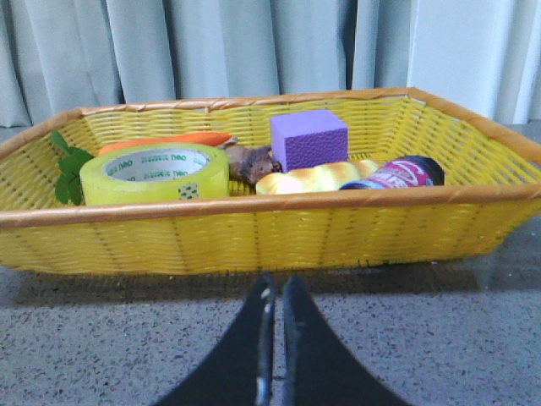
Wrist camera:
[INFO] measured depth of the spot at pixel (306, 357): 2.9 inches
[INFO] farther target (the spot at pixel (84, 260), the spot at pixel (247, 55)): the spot at pixel (247, 55)
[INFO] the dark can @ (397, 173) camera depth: 11.3 inches
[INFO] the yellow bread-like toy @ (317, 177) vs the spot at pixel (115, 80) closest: the yellow bread-like toy @ (317, 177)
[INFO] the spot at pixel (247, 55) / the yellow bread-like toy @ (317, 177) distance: 13.7 inches
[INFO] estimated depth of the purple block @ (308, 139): 14.3 inches
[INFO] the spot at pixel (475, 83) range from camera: 23.7 inches
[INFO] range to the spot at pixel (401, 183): 10.9 inches
